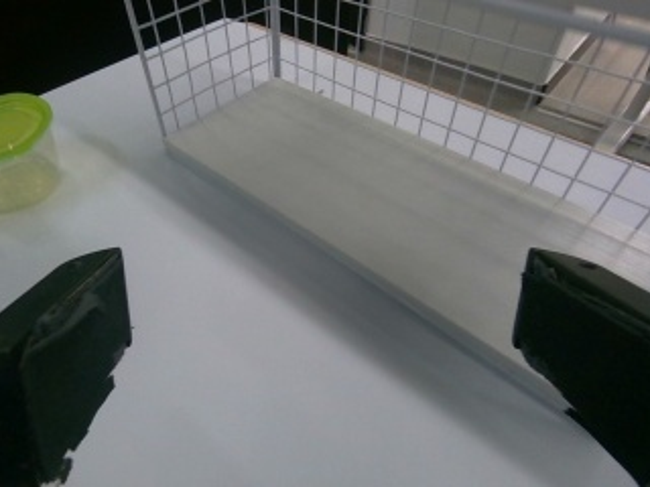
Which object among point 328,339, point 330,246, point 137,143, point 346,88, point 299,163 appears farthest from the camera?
point 346,88

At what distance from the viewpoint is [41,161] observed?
0.344m

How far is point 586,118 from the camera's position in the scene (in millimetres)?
1578

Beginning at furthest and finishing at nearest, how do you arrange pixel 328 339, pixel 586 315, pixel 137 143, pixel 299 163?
pixel 137 143
pixel 299 163
pixel 328 339
pixel 586 315

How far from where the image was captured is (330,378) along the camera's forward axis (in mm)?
267

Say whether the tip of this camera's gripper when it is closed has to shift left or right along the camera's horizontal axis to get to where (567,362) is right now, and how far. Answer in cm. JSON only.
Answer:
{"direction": "right", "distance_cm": 4.6}

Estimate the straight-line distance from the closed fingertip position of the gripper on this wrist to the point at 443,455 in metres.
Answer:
0.178

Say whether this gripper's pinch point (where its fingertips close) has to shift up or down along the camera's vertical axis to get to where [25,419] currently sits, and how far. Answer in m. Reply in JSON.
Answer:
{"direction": "down", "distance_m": 0.018}

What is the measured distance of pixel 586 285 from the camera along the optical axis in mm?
80

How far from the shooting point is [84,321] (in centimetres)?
7.1

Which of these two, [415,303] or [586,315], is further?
[415,303]

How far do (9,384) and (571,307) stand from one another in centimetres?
9.0

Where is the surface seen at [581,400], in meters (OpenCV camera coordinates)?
(0.045, 0.028, 0.083)

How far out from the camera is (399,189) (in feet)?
1.178

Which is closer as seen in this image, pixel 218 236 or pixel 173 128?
pixel 218 236

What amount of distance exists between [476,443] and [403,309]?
0.292ft

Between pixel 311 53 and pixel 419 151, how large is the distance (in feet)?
0.761

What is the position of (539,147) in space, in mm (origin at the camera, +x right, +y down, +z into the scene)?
(197, -89, 427)

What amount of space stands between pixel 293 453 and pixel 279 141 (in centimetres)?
26.1

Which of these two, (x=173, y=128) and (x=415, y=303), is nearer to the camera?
(x=415, y=303)

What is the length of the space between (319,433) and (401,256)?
130 millimetres

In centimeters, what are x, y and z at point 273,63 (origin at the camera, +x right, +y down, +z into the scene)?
(-5.7, -19.5, 47.5)

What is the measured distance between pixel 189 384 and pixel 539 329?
221 mm

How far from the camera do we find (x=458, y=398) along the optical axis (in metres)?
0.261

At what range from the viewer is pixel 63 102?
465 millimetres

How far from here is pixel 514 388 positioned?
267 mm

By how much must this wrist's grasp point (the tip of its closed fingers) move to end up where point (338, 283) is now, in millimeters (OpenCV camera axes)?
(10, 21, 201)
